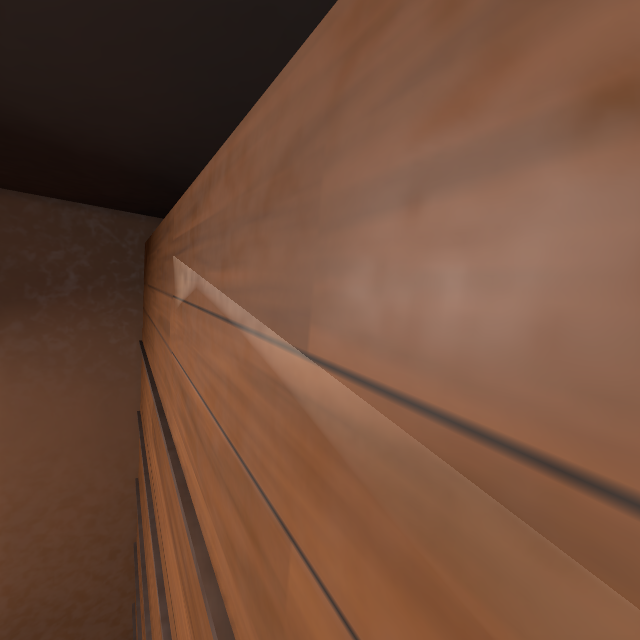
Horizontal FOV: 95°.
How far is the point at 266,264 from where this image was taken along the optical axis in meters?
0.25

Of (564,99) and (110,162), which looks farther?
(110,162)

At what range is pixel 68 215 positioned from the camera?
1404mm

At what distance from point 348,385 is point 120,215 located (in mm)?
1809

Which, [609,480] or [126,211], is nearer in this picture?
[609,480]

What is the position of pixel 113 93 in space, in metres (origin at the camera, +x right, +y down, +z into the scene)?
(-0.370, -0.406, 0.525)

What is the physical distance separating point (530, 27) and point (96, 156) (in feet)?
3.52

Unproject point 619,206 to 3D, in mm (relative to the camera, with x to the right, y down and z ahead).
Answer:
(74, -28, 72)

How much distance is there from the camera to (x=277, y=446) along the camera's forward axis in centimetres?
22.4

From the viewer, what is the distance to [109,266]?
151.8 cm

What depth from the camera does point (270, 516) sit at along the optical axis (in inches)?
9.14

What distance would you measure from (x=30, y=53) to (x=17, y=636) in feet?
8.37

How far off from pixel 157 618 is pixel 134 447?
1065 millimetres

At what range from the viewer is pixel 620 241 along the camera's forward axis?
7.2 cm

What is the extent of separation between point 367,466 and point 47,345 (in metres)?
1.86

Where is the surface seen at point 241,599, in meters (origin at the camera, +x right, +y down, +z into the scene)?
(-0.076, 0.269, 0.282)

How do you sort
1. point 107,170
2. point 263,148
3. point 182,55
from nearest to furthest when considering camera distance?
point 263,148, point 182,55, point 107,170

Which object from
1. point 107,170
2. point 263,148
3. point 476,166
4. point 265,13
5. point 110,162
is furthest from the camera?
point 107,170

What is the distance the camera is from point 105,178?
101.0 cm

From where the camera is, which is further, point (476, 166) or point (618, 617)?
point (476, 166)

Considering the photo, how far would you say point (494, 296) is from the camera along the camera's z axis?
0.10 meters

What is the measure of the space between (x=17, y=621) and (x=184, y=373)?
2.16m

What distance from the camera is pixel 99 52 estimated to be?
1.409 ft
